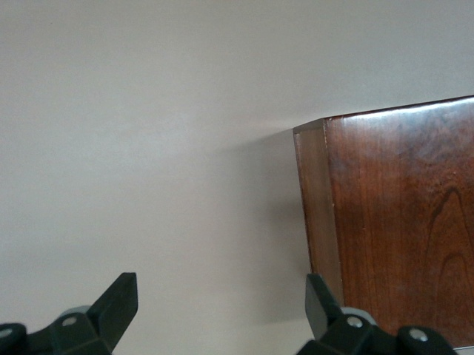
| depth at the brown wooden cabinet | 373 millimetres |
